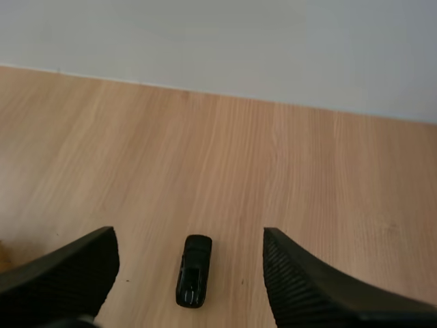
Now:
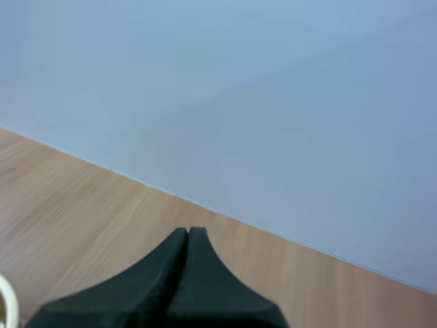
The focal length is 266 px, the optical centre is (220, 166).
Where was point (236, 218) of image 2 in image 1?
[213, 92]
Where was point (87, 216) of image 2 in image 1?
[45, 126]
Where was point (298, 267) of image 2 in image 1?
[290, 129]
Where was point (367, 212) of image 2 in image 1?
[364, 41]
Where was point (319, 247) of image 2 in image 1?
[311, 103]
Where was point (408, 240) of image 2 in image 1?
[415, 67]
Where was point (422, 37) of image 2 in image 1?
out of view
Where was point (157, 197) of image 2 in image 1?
[119, 89]
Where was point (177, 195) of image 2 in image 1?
[141, 82]
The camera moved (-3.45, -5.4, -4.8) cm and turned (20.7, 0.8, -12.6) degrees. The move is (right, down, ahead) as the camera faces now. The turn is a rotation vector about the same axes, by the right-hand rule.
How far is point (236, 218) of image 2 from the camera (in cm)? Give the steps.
In image 1: (213, 92)
Lens distortion: small
Corrected for the turn = (213, 92) rotated by (-20.7, -0.8, 12.6) degrees = (215, 189)
Shift in y = 189 - 218 = -29 px
Pixels from centre = 189 - 166 = 23 px
Depth = (focal length * move down - pixels from centre * move ahead) / shift = (266 * (-5.4) - 23 * (-4.8)) / (-29) = (-1436.4 - (-110.4)) / (-29) = -1326 / (-29) = 45.7 cm
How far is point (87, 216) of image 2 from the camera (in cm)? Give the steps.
In image 1: (45, 126)
Lens distortion: small
Corrected for the turn = (45, 126) rotated by (-20.7, -0.8, 12.6) degrees = (45, 185)
Shift in x = 45 - 87 = -42 px
Pixels from centre = 45 - 220 = -175 px
Depth = (focal length * move right - pixels from centre * move ahead) / shift = (266 * (-3.45) - (-175) * (-4.8)) / (-42) = (-917.7 - 840) / (-42) = -1757.7 / (-42) = 41.9 cm
